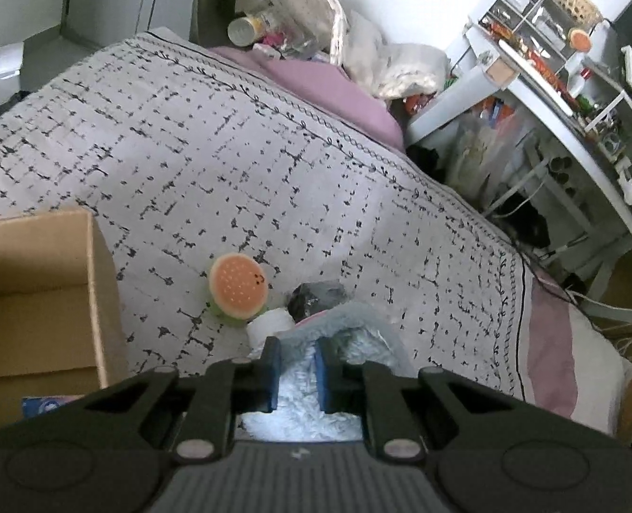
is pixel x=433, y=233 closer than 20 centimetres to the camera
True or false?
False
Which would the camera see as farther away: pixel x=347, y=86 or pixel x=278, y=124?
pixel x=347, y=86
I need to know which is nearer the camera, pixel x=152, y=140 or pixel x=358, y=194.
pixel x=152, y=140
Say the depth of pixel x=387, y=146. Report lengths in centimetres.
53.1
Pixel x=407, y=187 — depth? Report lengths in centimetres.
48.4
